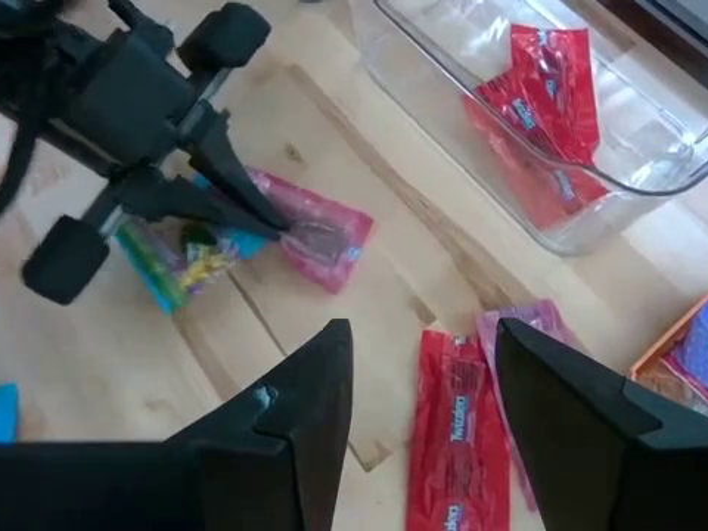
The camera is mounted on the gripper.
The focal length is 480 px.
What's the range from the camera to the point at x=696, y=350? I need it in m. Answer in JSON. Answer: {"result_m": 0.240}
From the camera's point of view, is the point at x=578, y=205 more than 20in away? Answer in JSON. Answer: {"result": false}
